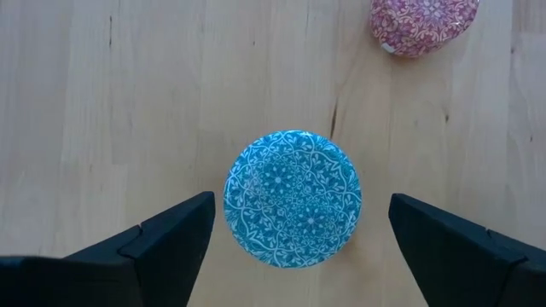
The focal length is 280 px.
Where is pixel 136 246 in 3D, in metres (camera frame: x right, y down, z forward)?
(-0.032, 0.021, 0.063)

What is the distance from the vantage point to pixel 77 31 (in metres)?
0.193

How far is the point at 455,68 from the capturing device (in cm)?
21.0

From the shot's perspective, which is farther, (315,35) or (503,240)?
(315,35)

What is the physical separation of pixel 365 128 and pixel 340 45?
0.064m

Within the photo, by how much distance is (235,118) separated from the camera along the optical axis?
7.83 inches

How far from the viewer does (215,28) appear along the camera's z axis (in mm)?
200

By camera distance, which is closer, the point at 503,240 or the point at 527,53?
the point at 503,240

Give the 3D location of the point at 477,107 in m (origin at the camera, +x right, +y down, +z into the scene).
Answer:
(0.155, -0.037, 0.211)

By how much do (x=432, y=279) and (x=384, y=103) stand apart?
15.1cm

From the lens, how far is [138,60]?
19.5 centimetres

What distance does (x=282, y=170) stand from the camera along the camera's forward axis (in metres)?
0.119

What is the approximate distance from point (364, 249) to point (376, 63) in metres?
0.138

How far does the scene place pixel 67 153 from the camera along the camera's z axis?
0.625 feet

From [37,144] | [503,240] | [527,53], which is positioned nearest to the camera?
[503,240]

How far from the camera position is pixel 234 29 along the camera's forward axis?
20.0cm

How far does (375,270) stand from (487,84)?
167 mm

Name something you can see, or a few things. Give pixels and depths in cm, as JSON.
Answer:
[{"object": "blue patterned tin", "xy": [292, 198], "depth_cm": 11.9}]
